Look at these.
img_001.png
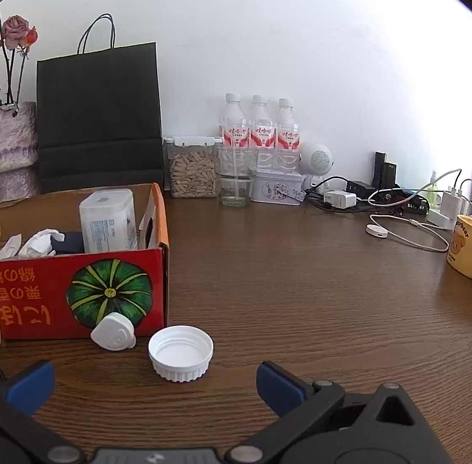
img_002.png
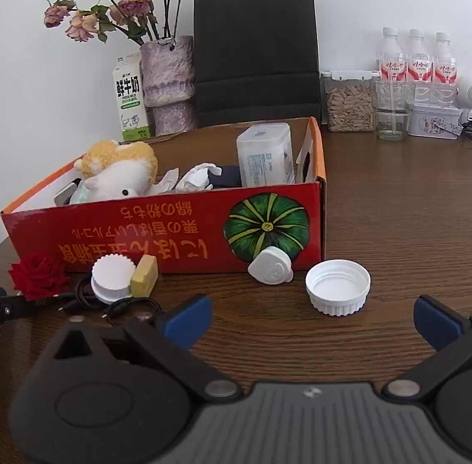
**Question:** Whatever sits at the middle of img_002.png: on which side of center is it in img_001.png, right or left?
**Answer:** Left.

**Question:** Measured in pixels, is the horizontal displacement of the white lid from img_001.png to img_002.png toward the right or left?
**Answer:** Right.

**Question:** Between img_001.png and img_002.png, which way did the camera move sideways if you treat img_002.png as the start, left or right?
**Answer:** Right.

